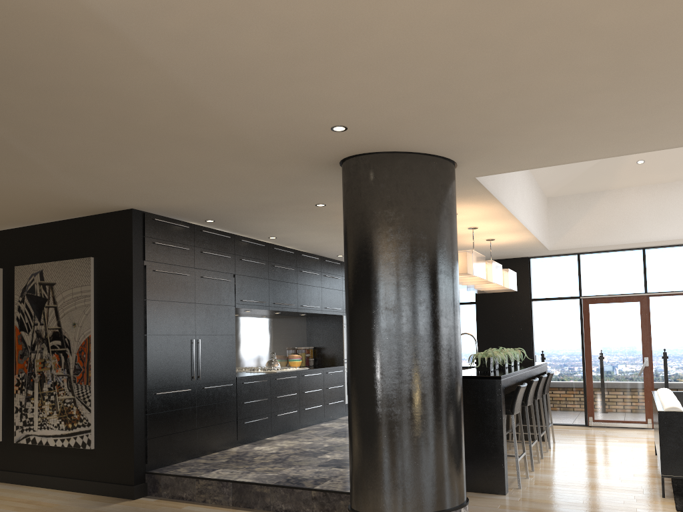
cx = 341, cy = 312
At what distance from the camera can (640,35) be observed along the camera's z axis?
8.55 feet

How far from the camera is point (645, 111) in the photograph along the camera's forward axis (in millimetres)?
3492

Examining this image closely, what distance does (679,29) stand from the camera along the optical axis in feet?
8.43

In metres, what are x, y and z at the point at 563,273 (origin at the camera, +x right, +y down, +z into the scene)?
(3.58, -0.63, 9.48)

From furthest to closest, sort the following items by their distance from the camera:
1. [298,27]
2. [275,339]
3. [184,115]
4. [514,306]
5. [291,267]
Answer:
[514,306], [275,339], [291,267], [184,115], [298,27]

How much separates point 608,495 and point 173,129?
15.3 feet

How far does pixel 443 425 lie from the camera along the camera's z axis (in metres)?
4.14

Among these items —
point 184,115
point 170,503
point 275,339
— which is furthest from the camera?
point 275,339

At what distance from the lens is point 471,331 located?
10.1 metres

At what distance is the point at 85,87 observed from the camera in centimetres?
299

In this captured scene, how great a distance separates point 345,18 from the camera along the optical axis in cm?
241

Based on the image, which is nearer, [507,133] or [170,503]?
[507,133]

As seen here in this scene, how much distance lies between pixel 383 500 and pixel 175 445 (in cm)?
276

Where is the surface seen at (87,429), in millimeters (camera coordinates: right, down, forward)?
(-2474, 1141, 5725)

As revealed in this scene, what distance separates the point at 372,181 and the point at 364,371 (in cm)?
133

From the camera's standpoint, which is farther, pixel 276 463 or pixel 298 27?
pixel 276 463

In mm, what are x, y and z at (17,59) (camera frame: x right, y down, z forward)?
(-1483, -1156, 2691)

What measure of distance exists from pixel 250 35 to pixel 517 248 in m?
6.86

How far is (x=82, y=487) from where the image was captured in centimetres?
575

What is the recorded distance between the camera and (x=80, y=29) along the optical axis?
2446 millimetres

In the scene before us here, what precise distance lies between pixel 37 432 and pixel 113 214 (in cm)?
239

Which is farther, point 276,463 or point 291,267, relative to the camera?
point 291,267

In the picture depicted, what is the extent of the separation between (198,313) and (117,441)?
1558mm
